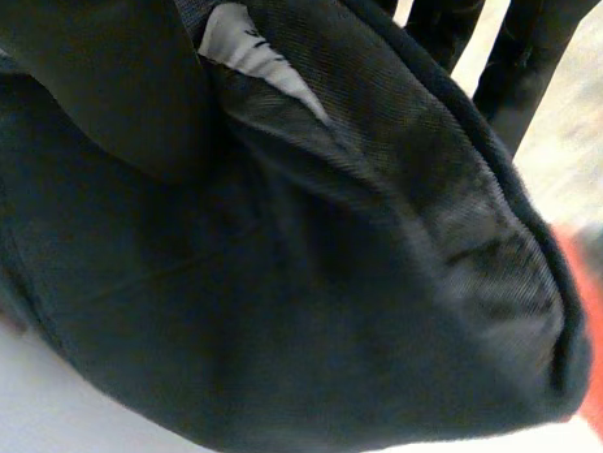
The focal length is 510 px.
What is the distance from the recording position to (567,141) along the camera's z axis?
63.2 cm

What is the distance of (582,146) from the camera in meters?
0.628

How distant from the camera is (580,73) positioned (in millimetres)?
603

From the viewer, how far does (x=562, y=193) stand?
2.147 feet

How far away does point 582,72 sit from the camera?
0.602 meters

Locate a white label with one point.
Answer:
[243,47]

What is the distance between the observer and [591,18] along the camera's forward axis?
0.579 m

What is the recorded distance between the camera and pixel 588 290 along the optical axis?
319mm
